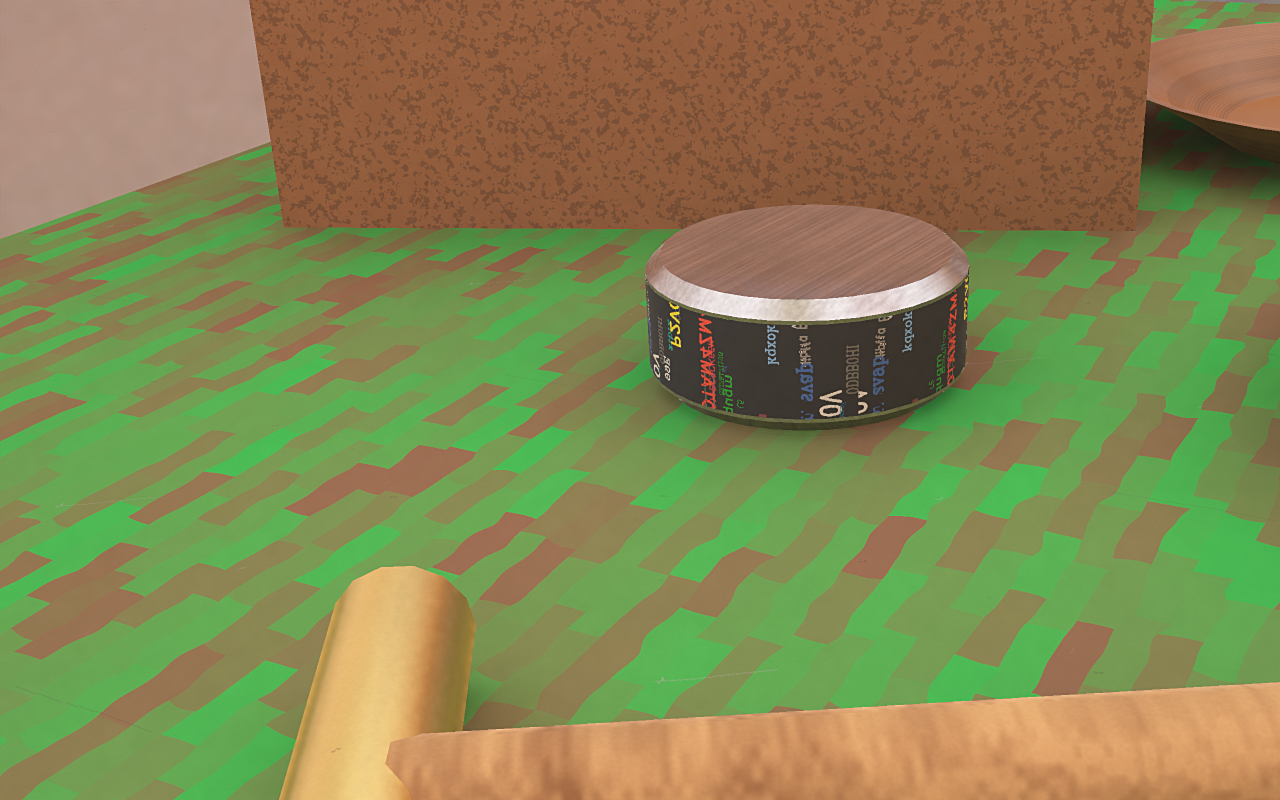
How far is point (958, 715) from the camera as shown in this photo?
23.8 centimetres

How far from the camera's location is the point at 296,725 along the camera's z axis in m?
0.288

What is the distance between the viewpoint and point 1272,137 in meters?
0.541

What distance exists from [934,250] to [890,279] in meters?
0.025

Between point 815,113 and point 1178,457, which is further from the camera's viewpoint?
point 815,113

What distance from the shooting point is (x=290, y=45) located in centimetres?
54.3

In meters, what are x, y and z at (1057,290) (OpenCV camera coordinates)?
(0.126, -0.033, 0.471)

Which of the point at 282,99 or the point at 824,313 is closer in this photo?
the point at 824,313

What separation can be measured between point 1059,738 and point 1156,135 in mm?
443

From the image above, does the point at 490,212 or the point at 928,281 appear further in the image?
the point at 490,212

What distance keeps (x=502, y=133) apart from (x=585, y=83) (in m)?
0.035

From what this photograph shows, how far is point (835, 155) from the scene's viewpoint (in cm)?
52.5

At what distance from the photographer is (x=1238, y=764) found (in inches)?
9.08

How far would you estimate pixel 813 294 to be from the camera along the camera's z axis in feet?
1.247

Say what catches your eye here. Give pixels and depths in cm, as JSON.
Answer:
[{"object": "can", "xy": [807, 316], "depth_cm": 37.6}]

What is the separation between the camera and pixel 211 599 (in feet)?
1.087

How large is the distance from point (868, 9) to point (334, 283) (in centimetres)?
19.5

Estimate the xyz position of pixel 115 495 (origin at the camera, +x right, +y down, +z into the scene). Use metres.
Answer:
(-0.127, 0.023, 0.379)
